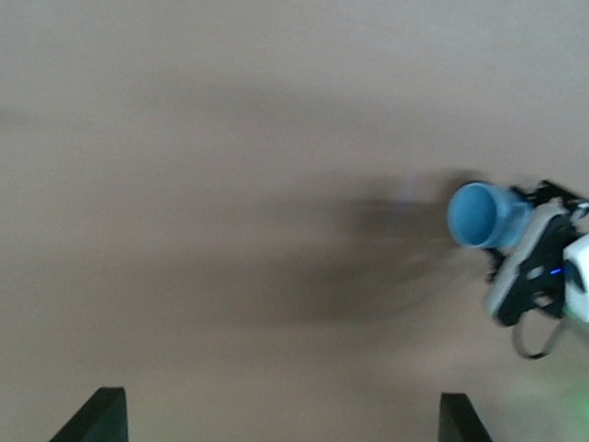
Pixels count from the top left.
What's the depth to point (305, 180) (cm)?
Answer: 58.0cm
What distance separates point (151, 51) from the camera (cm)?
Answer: 48.7cm
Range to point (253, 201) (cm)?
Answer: 57.0cm
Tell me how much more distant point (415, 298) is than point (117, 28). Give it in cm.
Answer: 21.7cm
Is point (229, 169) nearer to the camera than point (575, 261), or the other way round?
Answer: point (575, 261)
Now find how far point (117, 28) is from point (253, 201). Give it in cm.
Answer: 21.0cm
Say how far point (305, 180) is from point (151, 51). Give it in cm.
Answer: 20.2cm
